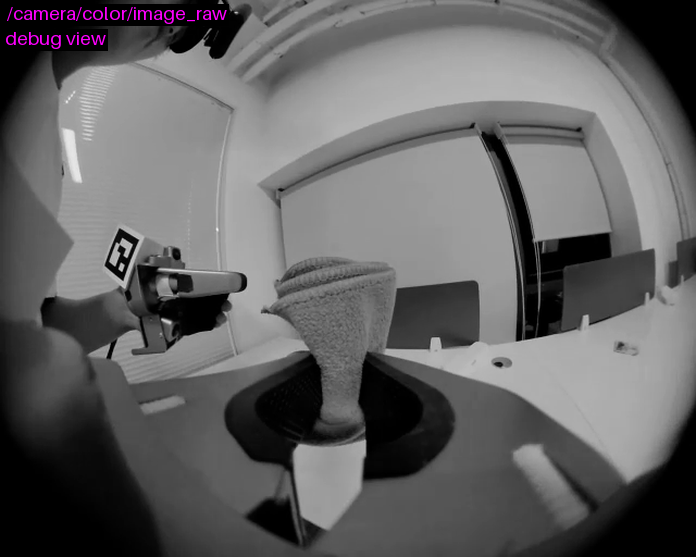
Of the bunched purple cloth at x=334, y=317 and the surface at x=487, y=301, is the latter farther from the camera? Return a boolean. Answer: true
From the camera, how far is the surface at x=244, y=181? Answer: Looking through the camera, the surface at x=244, y=181 is about 95.8 cm away.
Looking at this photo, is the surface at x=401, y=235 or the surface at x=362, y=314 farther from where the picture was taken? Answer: Of the two, the surface at x=401, y=235 and the surface at x=362, y=314, the farther is the surface at x=401, y=235.
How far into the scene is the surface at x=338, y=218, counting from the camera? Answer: Relative to the camera, the surface at x=338, y=218 sits at a depth of 96.5 cm.
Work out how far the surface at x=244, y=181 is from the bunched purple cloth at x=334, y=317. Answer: Measured in 3D, the distance from the surface at x=244, y=181 to the bunched purple cloth at x=334, y=317 is 131.3 cm.
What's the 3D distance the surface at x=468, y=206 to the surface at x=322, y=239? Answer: The surface at x=468, y=206 and the surface at x=322, y=239 sit about 83.0 cm from each other.
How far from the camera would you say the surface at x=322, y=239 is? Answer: The distance between the lens and the surface at x=322, y=239 is 102.6 cm.
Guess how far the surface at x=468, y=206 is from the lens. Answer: The camera sees the surface at x=468, y=206 at a depth of 64.6 cm.
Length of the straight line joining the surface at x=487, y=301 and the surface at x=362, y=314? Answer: In the real scene, the surface at x=487, y=301 and the surface at x=362, y=314 are separated by 84.6 cm, point to point.
